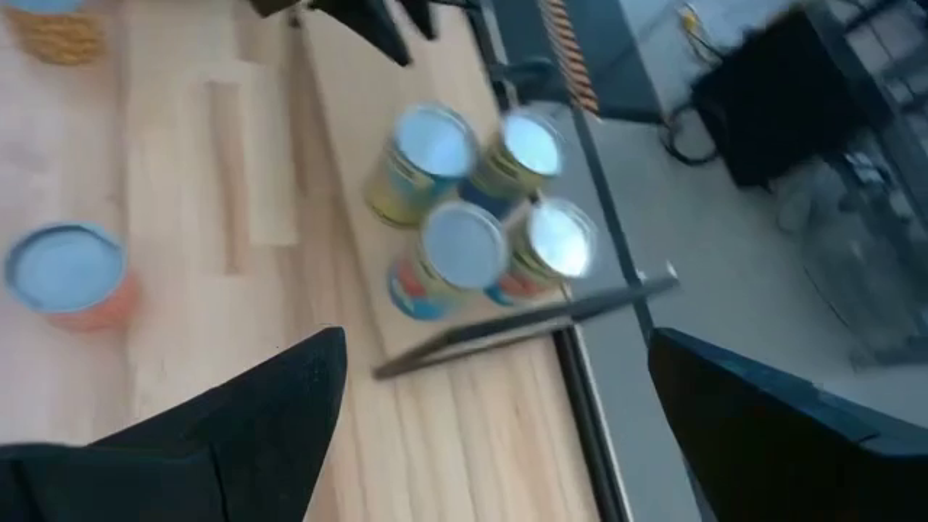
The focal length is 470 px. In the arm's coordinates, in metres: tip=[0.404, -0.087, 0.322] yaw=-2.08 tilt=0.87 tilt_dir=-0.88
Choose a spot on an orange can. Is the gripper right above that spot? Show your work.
Orange can: pixel (68, 277)
Going straight down, the gripper lands at: (315, 441)
Offset right in the image ≈ -0.182 m
Offset up in the image ≈ 0.093 m
Image right, in the arm's axes = (cos(yaw), sin(yaw)) = (cos(-2.08), sin(-2.08)) = (-0.487, -0.873)
Image up, in the arm's axes = (-sin(yaw), cos(yaw)) = (0.873, -0.487)
Move = offset right · image right + offset up · image up = -0.182 · (-0.487, -0.873) + 0.093 · (0.873, -0.487) = (0.170, 0.114) m
Target = tip + move = (0.404, -0.087) + (0.170, 0.114) = (0.574, 0.027) m
Length of the move = √(0.170² + 0.114²) = 0.205 m
Lined up (within 0.02 m)? 0.205 ≥ 0.02, so no
